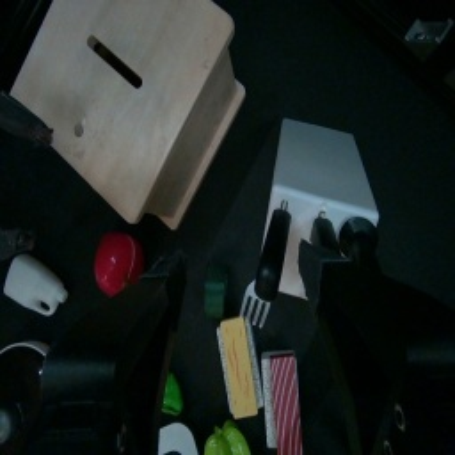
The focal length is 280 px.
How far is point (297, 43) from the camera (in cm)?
31.7
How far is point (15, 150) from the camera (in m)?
0.382
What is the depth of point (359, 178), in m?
0.208
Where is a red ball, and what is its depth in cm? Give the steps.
Location: (119, 260)
Edges: (95, 264), (143, 264)
Span in pixels = 143 − 95 = 48 px
Physical span ≈ 5.0 cm
Distance from the camera = focal length × physical span ÷ span in pixels = 280 × 5.0 ÷ 48 = 29.2 cm
